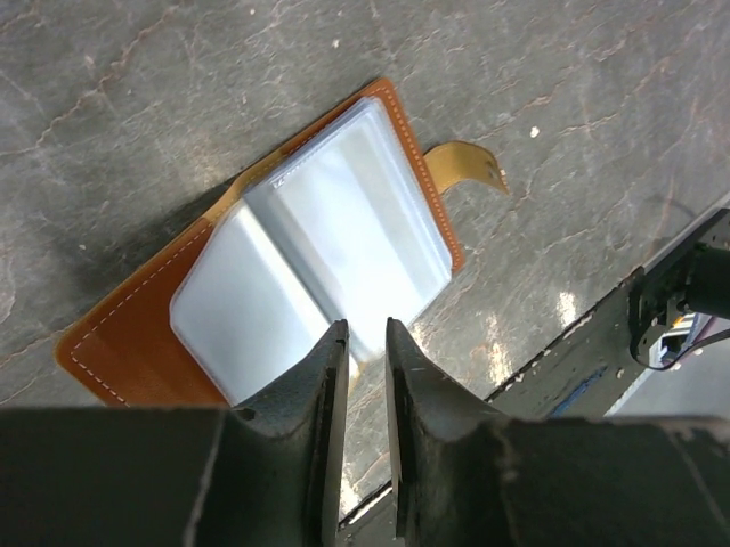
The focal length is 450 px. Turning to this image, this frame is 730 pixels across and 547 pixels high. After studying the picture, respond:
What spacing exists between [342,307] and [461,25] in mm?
143

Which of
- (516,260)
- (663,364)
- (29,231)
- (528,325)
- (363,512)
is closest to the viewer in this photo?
(29,231)

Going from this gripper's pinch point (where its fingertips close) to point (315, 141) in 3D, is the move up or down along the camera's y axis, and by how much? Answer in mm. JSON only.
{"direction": "up", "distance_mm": 69}

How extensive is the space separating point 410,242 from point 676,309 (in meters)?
0.339

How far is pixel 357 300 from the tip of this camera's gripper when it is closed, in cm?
4.3

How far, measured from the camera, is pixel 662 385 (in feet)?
1.545

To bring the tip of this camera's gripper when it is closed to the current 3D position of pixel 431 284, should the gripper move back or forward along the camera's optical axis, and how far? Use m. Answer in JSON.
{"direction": "forward", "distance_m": 0.066}

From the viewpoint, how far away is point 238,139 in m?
0.160

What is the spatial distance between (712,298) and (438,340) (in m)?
0.303

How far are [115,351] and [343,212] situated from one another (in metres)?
0.094

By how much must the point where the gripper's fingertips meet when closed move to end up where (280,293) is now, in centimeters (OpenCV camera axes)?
(-3.3, -1.3, 1.9)

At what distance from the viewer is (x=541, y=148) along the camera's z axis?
0.865 ft

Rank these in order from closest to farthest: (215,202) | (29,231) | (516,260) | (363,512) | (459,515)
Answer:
1. (459,515)
2. (29,231)
3. (215,202)
4. (363,512)
5. (516,260)

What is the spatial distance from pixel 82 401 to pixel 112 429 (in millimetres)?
143

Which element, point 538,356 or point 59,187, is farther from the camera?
point 538,356

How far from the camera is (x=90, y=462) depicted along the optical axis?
0.103 ft

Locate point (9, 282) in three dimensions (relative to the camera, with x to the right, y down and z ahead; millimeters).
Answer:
(-106, 2, 130)

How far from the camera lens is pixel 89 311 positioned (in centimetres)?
14.3

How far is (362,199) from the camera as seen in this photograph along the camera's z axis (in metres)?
0.180

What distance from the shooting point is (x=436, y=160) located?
21.3cm

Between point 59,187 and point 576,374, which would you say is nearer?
point 59,187

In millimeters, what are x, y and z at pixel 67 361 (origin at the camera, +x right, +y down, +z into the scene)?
(-96, 28, 140)

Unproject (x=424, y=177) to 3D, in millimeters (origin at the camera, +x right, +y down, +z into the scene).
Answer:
(25, -46, 209)

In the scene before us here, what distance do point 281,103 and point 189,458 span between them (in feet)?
0.513

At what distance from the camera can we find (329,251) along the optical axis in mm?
177

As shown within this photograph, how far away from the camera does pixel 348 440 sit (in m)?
0.225
